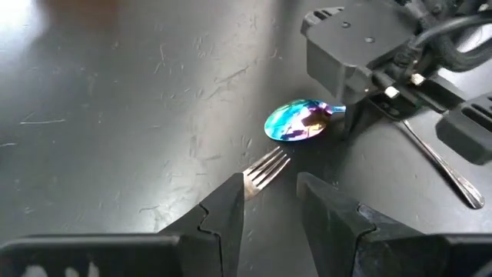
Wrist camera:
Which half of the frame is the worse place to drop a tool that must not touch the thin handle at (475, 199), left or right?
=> right
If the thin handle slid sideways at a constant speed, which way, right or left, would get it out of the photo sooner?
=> right
